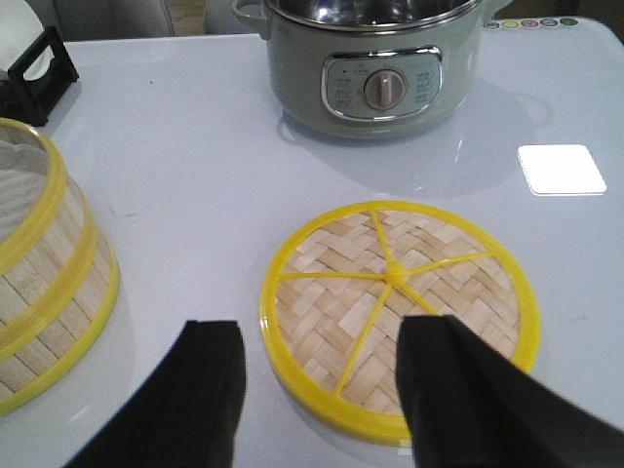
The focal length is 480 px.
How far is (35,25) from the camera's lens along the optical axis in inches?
24.76

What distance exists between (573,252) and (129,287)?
39.9 centimetres

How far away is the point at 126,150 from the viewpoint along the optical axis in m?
0.57

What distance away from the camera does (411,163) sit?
526 millimetres

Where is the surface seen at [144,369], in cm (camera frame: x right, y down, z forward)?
(-12.9, 11.5, 38.0)

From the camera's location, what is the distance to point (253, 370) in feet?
1.22

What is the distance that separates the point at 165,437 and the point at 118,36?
912 mm

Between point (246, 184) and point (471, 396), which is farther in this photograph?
point (246, 184)

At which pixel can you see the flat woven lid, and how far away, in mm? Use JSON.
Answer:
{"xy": [390, 283], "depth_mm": 370}

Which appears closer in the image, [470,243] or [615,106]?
[470,243]

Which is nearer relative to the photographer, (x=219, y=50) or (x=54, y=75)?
(x=54, y=75)

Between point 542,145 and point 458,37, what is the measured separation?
158 mm

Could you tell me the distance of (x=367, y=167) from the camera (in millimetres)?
526

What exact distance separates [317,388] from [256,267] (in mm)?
139

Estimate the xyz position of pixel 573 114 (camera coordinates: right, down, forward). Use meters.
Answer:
(0.309, -0.126, 0.566)

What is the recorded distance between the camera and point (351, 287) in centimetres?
37.7

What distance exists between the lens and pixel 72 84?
68.5 cm

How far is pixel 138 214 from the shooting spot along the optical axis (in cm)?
49.7
